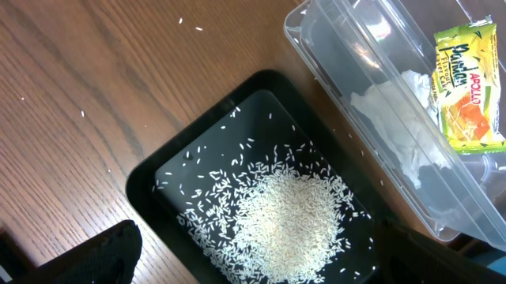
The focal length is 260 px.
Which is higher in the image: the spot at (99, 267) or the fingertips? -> In the image, the fingertips appear higher than the spot at (99, 267).
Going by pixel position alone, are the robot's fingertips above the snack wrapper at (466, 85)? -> No.
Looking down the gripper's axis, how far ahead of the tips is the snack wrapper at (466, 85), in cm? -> The snack wrapper at (466, 85) is 18.6 cm ahead.
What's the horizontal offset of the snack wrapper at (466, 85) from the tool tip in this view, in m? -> 0.214 m to the right, roughly.
